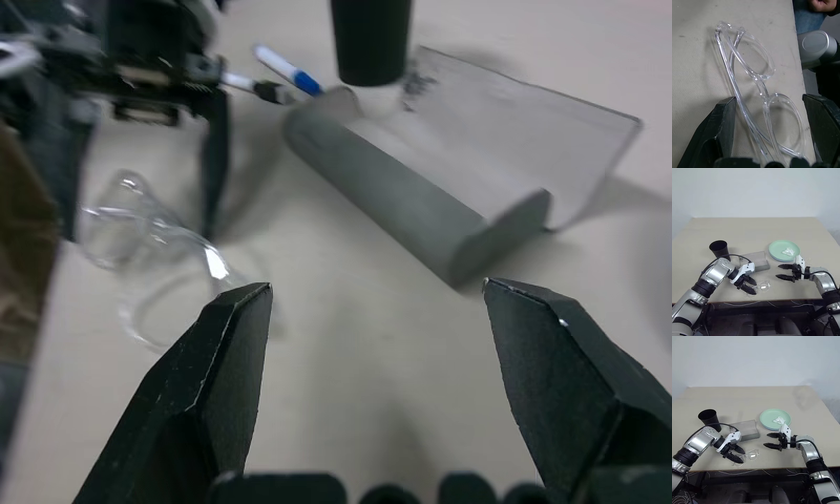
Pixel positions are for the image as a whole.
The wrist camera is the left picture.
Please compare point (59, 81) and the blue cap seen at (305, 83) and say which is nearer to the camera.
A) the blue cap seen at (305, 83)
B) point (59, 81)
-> B
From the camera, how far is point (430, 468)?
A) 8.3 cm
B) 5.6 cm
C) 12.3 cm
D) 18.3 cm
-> C
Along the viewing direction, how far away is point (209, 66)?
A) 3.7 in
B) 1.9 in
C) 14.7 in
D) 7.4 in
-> D
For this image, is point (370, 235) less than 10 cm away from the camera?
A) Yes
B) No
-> B
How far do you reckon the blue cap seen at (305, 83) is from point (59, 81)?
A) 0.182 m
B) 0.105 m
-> A
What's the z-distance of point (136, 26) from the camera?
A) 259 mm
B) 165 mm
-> B
